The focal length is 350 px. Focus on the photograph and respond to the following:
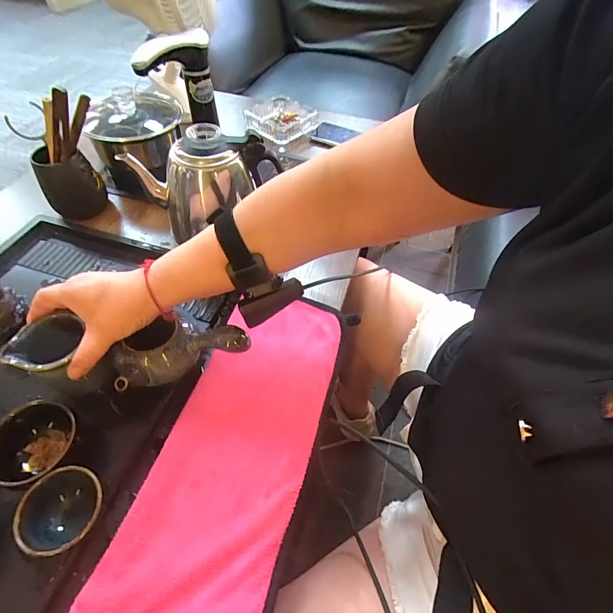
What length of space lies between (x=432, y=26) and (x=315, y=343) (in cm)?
163.9

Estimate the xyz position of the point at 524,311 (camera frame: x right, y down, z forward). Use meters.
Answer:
(0.114, 0.003, 0.182)

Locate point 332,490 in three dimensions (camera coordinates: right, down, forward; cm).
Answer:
(6.2, 43.4, 82.4)

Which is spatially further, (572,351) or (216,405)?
(216,405)

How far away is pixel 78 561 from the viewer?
1.016 feet

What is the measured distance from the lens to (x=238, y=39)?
109.5cm

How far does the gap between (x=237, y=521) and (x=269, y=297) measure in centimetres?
20.6

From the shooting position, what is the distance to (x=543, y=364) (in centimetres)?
16.7

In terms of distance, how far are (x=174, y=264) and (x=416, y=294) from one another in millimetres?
391

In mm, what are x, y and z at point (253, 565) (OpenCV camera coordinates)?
(-44, 215, 289)

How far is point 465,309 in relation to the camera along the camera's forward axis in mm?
551

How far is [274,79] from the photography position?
4.129 ft

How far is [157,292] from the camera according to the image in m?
0.323

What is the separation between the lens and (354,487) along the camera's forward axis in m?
0.830

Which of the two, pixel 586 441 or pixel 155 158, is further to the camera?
pixel 155 158

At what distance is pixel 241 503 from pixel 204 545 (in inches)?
1.66

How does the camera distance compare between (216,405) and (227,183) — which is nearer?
(216,405)

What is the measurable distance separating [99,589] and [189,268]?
26.3 cm

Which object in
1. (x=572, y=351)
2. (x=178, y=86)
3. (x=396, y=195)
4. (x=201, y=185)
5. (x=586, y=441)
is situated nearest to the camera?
(x=586, y=441)

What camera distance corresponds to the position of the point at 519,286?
0.614ft

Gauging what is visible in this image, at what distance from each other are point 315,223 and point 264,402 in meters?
0.193

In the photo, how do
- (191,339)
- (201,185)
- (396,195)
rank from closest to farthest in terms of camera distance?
(396,195) < (191,339) < (201,185)

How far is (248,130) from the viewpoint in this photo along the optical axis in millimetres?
718
